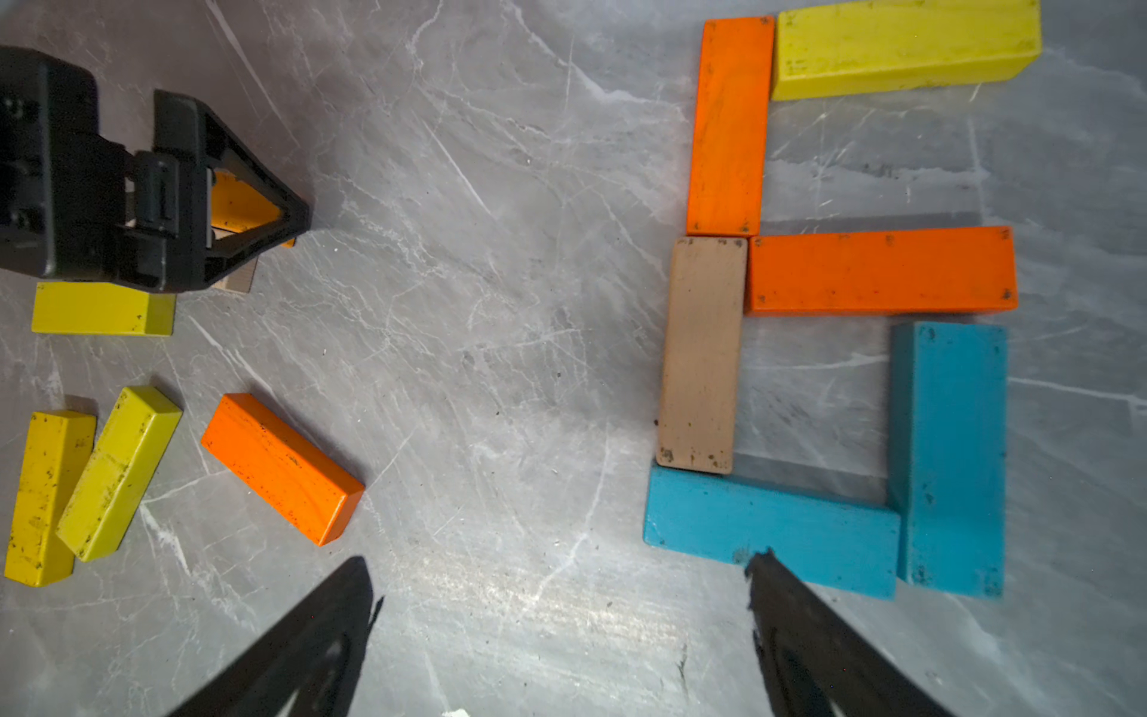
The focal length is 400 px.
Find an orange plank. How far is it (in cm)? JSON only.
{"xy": [726, 175], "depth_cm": 16.9}
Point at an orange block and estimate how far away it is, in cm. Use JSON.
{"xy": [288, 471], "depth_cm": 20.3}
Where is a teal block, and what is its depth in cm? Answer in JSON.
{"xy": [950, 359], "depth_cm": 14.7}
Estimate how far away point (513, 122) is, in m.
0.21
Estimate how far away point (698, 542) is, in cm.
16.0
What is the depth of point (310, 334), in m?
0.22
